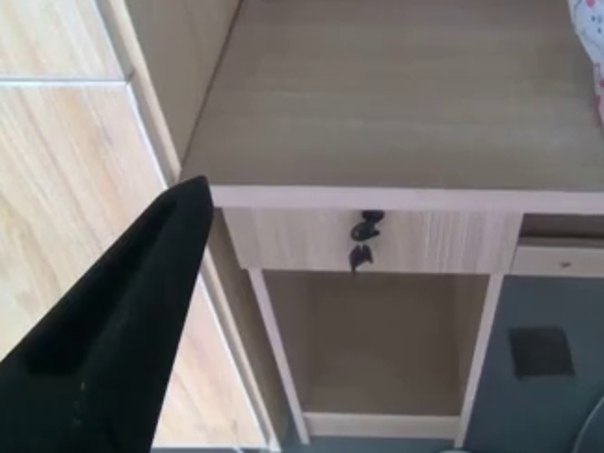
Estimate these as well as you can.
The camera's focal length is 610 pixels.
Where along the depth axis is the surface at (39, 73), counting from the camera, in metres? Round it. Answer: Around 0.49 metres
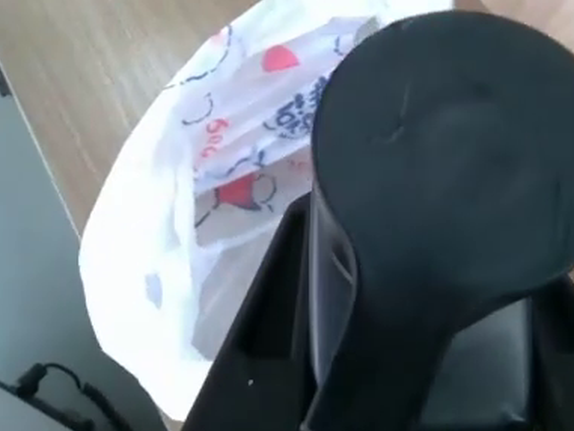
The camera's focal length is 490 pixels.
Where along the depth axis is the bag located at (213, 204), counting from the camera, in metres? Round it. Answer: Around 0.40 metres
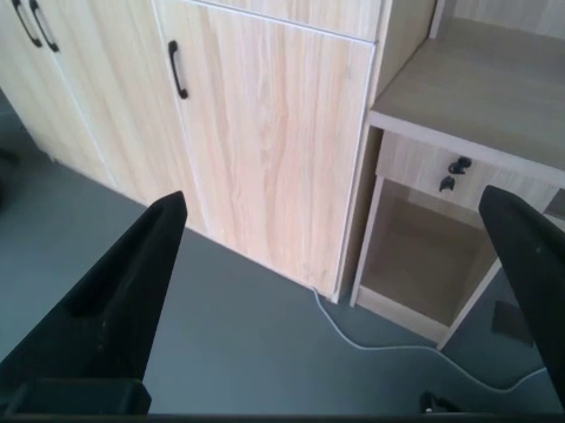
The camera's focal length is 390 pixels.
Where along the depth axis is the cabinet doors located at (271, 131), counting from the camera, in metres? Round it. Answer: Around 0.79 metres
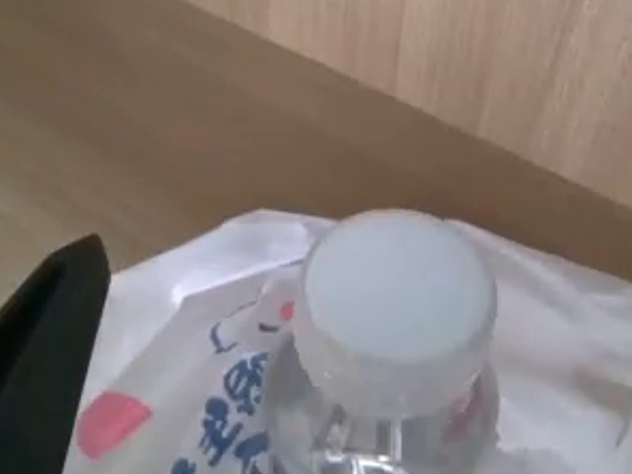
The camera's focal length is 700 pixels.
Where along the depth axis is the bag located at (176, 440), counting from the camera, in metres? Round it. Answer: Around 0.22 metres
